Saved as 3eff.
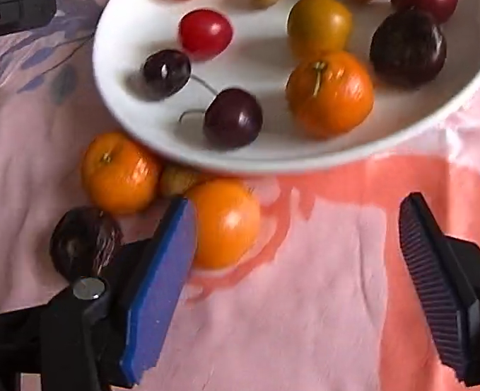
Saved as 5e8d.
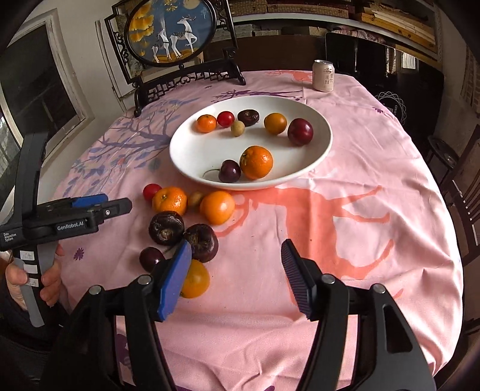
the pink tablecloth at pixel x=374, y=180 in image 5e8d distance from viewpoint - 8 inches
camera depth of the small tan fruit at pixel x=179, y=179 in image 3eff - 8 inches
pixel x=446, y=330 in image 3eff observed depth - 3 inches
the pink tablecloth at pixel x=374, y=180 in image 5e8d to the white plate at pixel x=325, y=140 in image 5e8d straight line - 4 inches
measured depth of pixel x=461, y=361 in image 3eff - 3 inches
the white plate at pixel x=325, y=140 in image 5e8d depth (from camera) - 9 inches
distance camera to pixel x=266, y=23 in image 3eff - 10 inches
